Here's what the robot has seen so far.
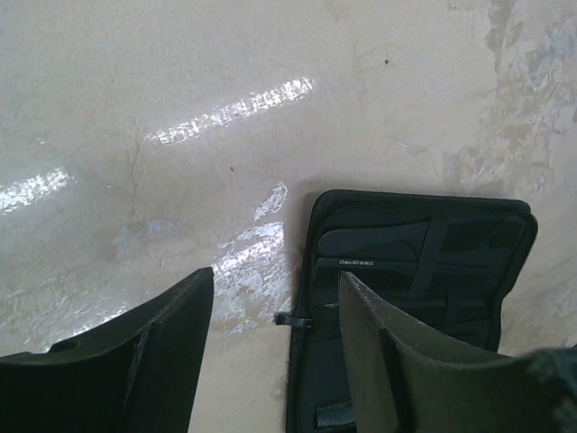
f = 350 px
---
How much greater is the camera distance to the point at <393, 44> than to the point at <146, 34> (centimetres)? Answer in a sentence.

With the point at <146, 34> set to zero depth, the point at <393, 44> sits at 6.2 centimetres.

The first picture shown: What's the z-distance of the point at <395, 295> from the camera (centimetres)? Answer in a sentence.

The point at <395, 295> lies at roughly 29.7 centimetres from the camera.

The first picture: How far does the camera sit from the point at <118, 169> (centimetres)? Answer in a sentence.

The point at <118, 169> lies at roughly 21.2 centimetres from the camera.

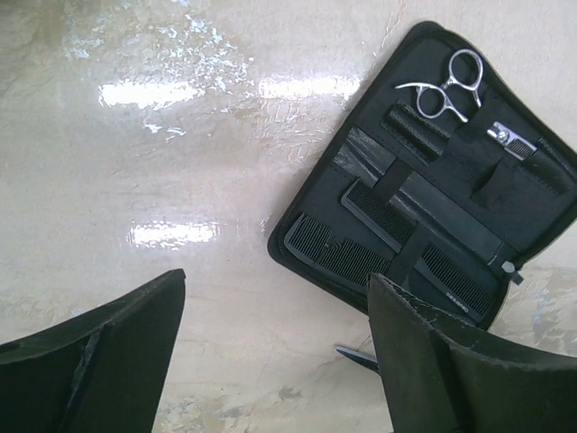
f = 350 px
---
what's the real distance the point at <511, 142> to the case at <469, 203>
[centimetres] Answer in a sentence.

Taking depth into account, the point at <511, 142> and the case at <469, 203> are 5.7 centimetres apart.

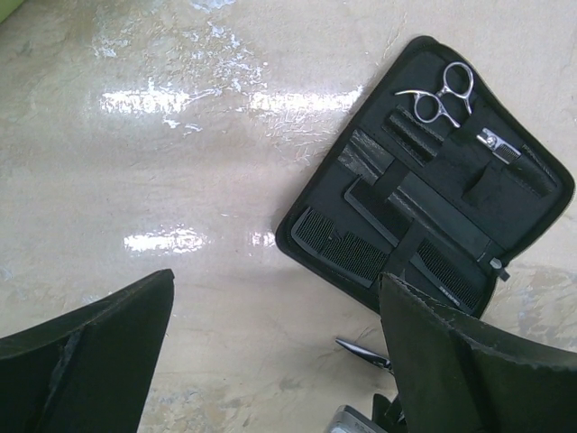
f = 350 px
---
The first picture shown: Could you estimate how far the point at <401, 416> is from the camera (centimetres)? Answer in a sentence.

The distance from the camera to the point at <401, 416> is 6.6 centimetres.

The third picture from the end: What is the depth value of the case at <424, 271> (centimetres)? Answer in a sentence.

The distance from the camera to the case at <424, 271> is 29.6 centimetres.

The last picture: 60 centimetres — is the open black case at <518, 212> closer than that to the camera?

Yes.

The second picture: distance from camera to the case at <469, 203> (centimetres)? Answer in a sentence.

The photo places the case at <469, 203> at a depth of 29.8 centimetres.

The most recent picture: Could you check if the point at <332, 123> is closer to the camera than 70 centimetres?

Yes.

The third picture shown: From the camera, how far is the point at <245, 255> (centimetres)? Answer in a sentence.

Seen from the camera, the point at <245, 255> lies at a depth of 31.4 centimetres.

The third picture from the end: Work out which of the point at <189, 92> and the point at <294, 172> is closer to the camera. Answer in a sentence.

Of the point at <189, 92> and the point at <294, 172>, nearest the camera position is the point at <189, 92>.

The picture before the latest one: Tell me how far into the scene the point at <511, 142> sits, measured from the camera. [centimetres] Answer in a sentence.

In camera coordinates, the point at <511, 142> has a depth of 28.1 centimetres.

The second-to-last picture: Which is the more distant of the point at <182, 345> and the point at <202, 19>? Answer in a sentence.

Of the pair the point at <182, 345> and the point at <202, 19>, the one farther out is the point at <182, 345>.

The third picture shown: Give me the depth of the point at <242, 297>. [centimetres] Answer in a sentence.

The point at <242, 297> has a depth from the camera of 32.3 centimetres.

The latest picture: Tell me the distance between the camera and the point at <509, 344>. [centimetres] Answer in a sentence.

From the lens, the point at <509, 344> is about 7.5 centimetres away.

